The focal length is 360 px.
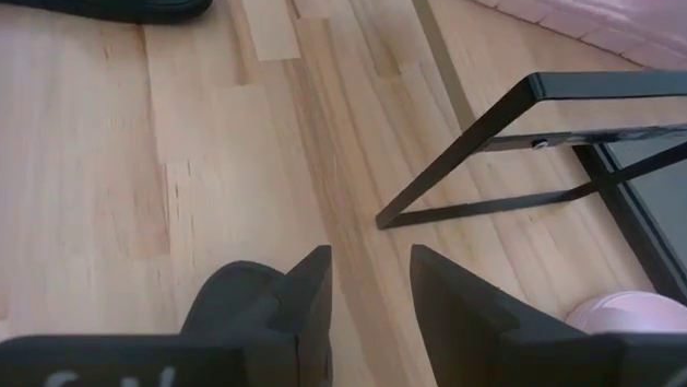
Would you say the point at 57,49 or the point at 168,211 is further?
the point at 57,49

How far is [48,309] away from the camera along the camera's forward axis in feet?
0.714

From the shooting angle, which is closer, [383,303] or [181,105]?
[383,303]

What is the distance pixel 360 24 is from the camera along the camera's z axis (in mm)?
378

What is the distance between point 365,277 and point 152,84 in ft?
0.783

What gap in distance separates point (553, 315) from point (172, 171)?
0.324m

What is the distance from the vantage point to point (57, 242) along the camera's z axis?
234mm

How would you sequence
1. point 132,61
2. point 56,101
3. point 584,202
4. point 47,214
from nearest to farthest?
point 47,214 < point 56,101 < point 132,61 < point 584,202

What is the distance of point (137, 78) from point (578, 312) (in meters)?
0.416

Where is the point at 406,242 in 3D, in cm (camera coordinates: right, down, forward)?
(5.1, 3.9, 28.7)

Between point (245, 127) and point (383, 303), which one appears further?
point (245, 127)

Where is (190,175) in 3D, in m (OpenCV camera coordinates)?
(-0.118, -0.014, 0.272)

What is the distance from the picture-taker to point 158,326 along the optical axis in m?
0.226

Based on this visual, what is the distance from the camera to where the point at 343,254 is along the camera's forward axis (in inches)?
10.69

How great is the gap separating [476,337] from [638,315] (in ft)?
1.019

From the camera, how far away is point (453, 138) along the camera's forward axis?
1.117 ft

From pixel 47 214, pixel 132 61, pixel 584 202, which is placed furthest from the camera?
pixel 584 202

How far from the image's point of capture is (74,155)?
0.853 feet

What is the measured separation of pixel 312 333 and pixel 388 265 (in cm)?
21.1

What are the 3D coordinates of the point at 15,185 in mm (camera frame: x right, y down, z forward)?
(-229, -6, 244)

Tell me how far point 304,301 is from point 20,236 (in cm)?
26.2

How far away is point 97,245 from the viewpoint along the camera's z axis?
239mm

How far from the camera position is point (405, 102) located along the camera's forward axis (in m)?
0.346
